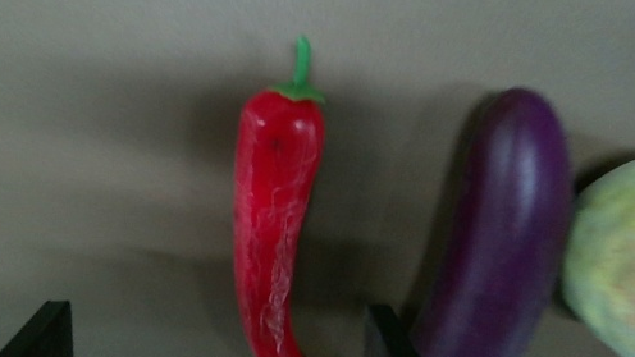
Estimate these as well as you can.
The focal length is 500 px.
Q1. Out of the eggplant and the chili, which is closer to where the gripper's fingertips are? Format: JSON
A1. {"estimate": "chili"}

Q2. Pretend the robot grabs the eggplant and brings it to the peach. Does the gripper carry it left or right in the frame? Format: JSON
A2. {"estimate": "right"}

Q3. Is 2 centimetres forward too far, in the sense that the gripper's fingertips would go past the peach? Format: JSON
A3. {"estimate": true}

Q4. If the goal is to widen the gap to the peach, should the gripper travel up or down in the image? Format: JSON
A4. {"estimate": "down"}

